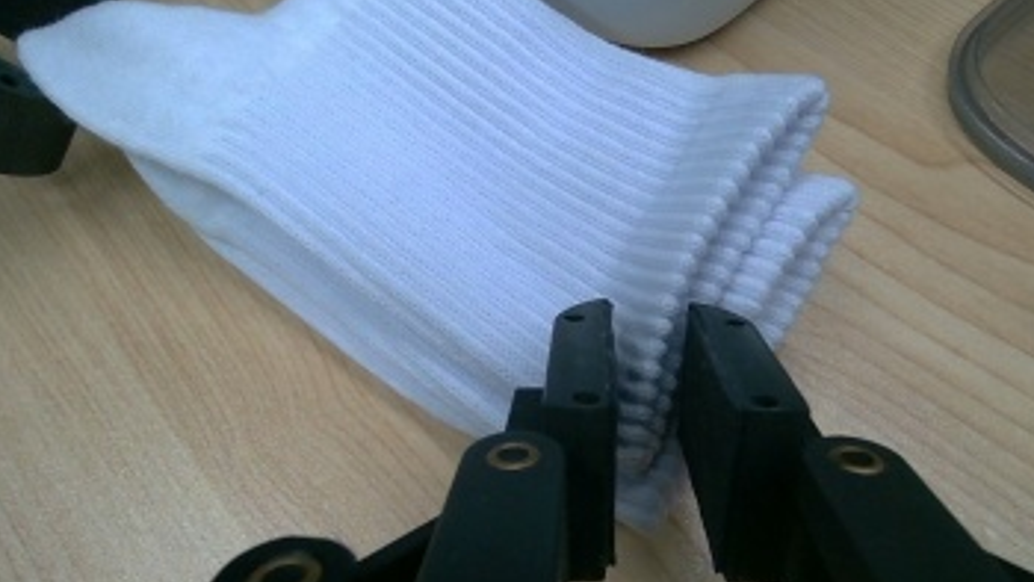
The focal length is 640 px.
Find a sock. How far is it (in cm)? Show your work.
Pixel: (450, 169)
Opposite edges: (54, 25), (794, 315)
Apparent size = sqrt((794 - 54)^2 + (315 - 25)^2) = 795 px
Actual size ≈ 15.0 cm
Depth = focal length * actual size / apparent size = 640 * 15.0 / 795 = 12.1 cm
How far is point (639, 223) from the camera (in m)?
0.120
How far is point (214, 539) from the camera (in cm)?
11.3
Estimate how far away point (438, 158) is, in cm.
13.2
